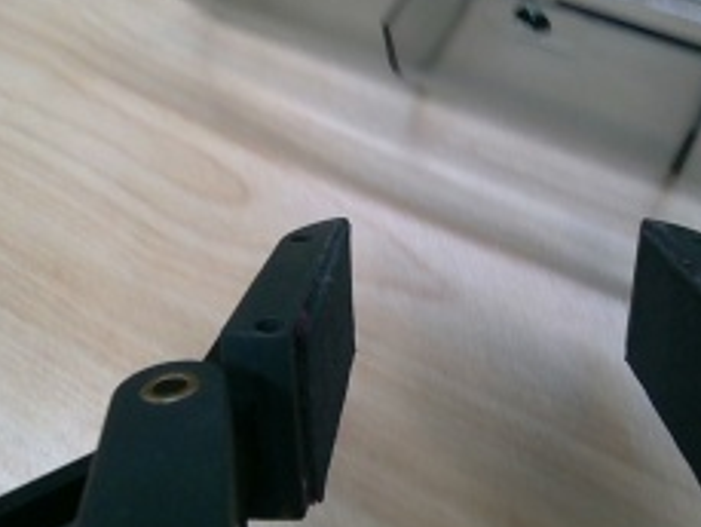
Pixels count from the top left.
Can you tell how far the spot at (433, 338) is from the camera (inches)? ~5.0 inches
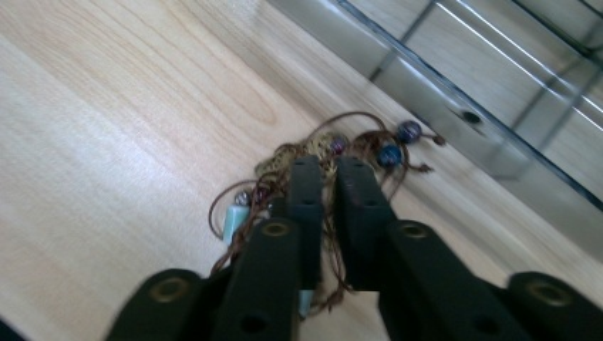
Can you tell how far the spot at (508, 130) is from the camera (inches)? ~5.1 inches
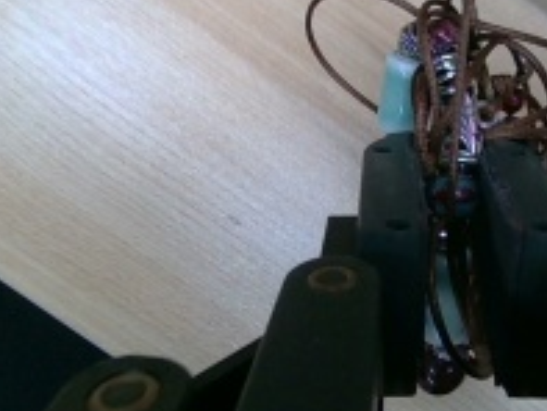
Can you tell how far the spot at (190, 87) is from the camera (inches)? ~6.6 inches
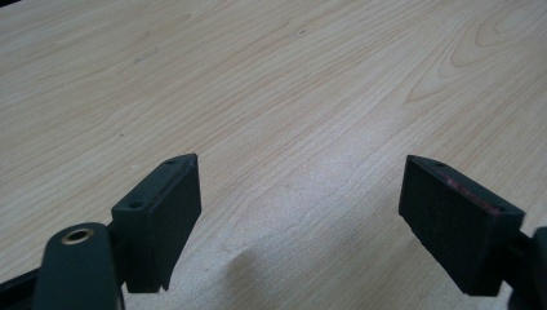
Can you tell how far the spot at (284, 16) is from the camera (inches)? ~9.4 inches
